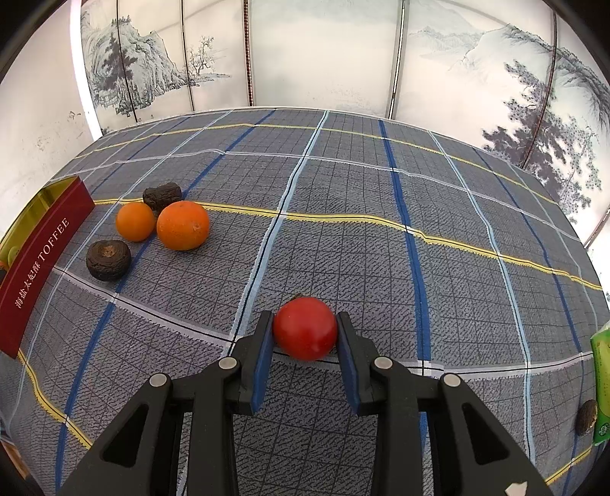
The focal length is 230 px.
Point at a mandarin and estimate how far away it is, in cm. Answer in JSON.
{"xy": [183, 224], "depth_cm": 14.4}
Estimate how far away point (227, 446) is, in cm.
4.2
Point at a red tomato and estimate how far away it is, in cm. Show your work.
Location: (304, 324)
Edge pixels: (283, 305), (329, 351)
Size in the image = sqrt((329 - 283)^2 + (351 - 305)^2) = 65 px
Physical size ≈ 3.0 cm
Distance = focal length * physical size / size in the image = 230 * 3.0 / 65 = 10.6 cm
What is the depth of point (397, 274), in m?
0.15
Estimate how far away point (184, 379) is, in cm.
6.8
